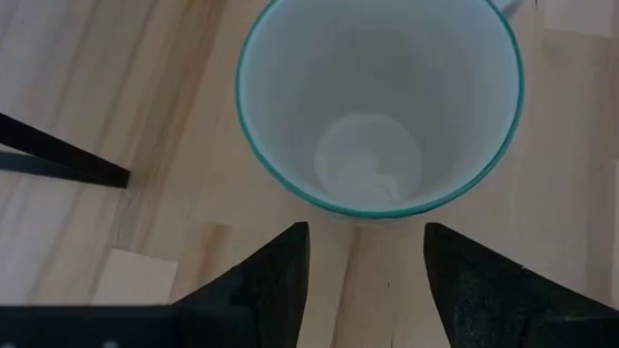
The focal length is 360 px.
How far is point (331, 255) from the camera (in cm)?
19.8
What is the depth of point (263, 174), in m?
0.210
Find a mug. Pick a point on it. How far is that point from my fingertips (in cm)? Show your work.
Where the fingertips would meet: pixel (373, 243), depth ≈ 11.0 cm
Mug: pixel (378, 76), depth ≈ 16.5 cm
Ahead = object depth − fingertip depth = 16.5 − 11.0 = 5.5 cm
Right of the fingertips ≈ 0.7 cm
Down from the fingertips ≈ -6.7 cm
Straight-line distance = √(ahead² + right² + down²) = √(5.5² + 0.7² + (-6.7)²) = 8.7 cm
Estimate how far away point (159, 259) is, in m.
0.201
